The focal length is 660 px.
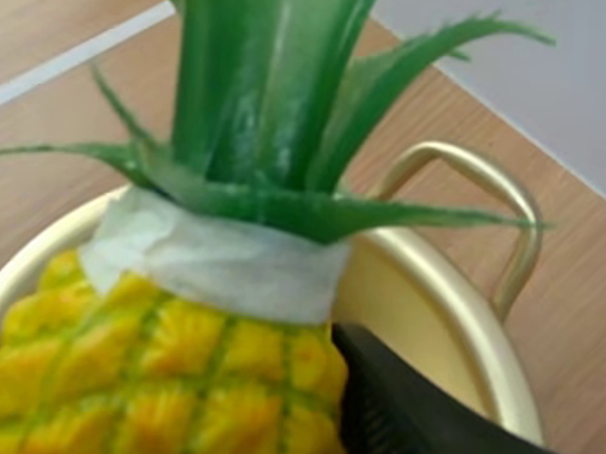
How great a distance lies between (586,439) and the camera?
0.259m

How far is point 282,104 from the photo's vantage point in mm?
89

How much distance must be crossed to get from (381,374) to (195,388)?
0.029 m

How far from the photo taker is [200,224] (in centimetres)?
8.9

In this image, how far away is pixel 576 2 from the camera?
0.858 ft

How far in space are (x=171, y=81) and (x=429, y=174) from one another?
136 mm

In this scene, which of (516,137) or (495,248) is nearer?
(495,248)

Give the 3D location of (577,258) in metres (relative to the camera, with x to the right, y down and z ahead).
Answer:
(0.116, 0.013, 0.297)

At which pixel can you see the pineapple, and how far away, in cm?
(164, 437), 7.9 cm

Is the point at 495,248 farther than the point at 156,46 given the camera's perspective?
No

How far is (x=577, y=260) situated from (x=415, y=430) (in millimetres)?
238

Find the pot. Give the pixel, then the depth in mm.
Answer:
[432, 297], 204 mm

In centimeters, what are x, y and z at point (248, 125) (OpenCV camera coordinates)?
(-0.8, -1.4, 8.9)

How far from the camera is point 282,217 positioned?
0.091 metres

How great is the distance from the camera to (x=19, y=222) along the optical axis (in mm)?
281

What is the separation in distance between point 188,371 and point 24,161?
0.816 feet

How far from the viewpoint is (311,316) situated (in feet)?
0.310

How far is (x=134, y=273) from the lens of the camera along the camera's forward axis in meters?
0.088

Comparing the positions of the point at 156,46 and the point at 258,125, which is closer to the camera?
the point at 258,125
